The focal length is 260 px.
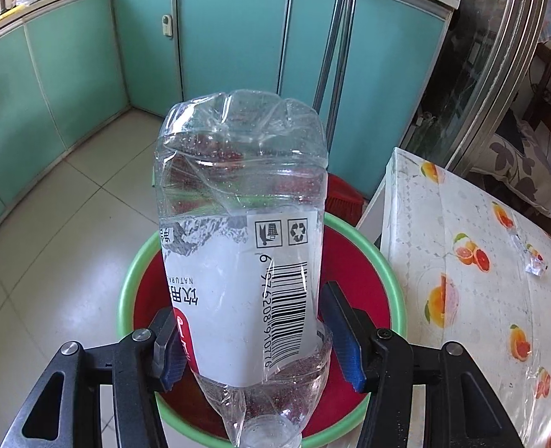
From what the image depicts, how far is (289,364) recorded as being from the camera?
0.254 ft

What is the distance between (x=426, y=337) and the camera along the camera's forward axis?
0.225 m

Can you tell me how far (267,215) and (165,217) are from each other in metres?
0.031

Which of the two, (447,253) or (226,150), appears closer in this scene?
(226,150)

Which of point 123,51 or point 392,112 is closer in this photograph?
point 392,112

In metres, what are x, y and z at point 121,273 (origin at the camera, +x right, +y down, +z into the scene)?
(-0.465, 0.154, 0.671)

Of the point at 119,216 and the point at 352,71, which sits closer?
the point at 352,71

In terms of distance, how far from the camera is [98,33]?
698 millimetres

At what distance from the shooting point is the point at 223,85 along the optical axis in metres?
0.830

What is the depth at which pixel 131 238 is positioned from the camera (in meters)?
0.742

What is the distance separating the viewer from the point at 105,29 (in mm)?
715

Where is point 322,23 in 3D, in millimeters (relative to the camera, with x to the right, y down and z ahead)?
(137, -542, 535)

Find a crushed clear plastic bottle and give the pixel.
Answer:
(241,242)

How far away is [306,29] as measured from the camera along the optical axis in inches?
22.26

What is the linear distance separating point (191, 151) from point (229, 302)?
0.044 meters

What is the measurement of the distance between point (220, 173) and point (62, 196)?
112.4cm

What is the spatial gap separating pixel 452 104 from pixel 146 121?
129.3cm

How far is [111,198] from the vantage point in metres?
0.819
